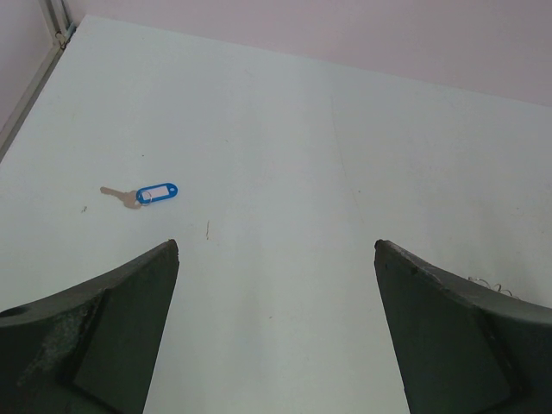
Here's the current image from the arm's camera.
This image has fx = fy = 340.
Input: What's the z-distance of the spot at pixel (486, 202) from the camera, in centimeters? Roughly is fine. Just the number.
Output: 53
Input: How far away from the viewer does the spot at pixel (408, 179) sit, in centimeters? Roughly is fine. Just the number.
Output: 52
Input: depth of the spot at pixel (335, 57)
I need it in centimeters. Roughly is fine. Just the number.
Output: 62
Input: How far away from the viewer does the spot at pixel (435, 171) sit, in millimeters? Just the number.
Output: 540
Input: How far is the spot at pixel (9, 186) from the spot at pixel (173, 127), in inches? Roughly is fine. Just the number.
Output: 8
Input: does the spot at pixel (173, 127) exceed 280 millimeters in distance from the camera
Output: yes
